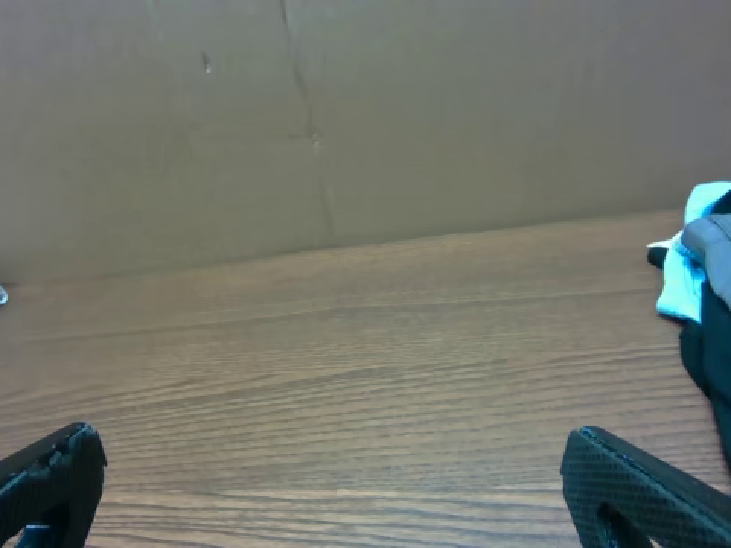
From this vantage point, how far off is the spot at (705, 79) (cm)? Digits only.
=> 54.5
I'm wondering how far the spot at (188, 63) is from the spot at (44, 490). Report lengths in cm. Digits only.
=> 56.5
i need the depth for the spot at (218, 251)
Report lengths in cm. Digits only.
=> 65.9
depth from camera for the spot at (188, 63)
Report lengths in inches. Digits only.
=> 21.4
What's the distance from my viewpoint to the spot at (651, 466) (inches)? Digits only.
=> 3.0
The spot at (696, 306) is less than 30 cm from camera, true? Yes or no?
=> No.
